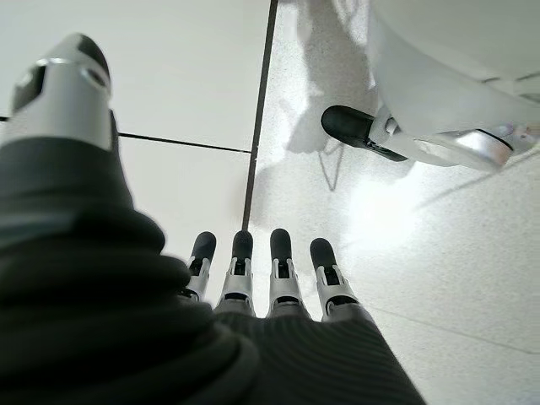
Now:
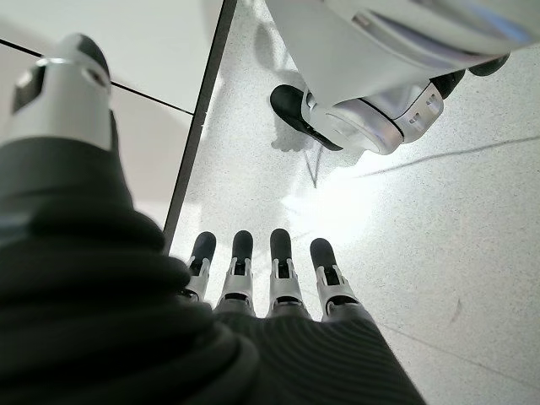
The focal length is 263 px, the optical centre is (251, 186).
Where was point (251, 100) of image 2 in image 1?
[302, 127]
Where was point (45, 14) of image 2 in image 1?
[146, 104]
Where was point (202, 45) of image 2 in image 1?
[254, 89]
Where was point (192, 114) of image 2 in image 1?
[250, 152]
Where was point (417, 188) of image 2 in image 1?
[505, 186]
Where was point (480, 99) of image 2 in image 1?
out of view
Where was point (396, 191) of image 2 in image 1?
[482, 192]
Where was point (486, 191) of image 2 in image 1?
out of view
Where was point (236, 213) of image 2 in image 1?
[304, 239]
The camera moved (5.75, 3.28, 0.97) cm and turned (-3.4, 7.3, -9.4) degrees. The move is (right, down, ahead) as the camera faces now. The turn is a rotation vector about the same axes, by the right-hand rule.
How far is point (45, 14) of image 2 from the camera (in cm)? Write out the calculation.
Same point in image 1: (146, 104)
Lens distortion: too large to triangulate
Estimated depth ≈ 23.6 cm
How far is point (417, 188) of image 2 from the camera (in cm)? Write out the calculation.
Same point in image 1: (505, 186)
Lens distortion: too large to triangulate
Estimated depth ≈ 52.5 cm
